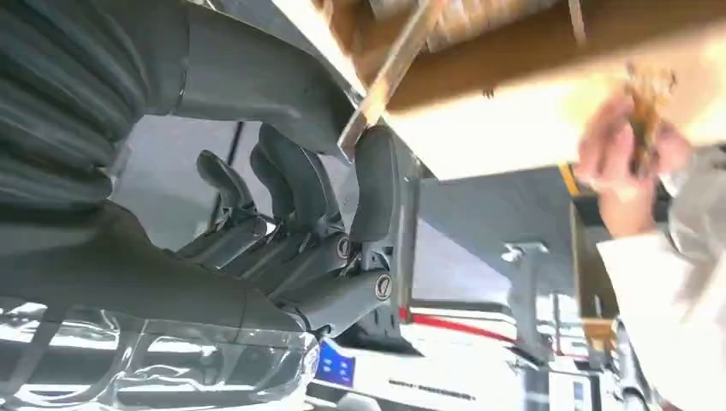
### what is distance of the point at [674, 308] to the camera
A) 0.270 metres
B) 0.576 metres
B

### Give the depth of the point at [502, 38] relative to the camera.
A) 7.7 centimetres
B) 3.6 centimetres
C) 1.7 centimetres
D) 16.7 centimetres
D

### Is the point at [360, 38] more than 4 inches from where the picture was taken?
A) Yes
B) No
A

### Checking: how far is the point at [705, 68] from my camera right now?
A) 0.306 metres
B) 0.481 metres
A

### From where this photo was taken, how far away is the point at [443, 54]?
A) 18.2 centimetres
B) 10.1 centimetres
A

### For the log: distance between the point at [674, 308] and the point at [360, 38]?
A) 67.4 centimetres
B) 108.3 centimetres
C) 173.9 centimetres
A

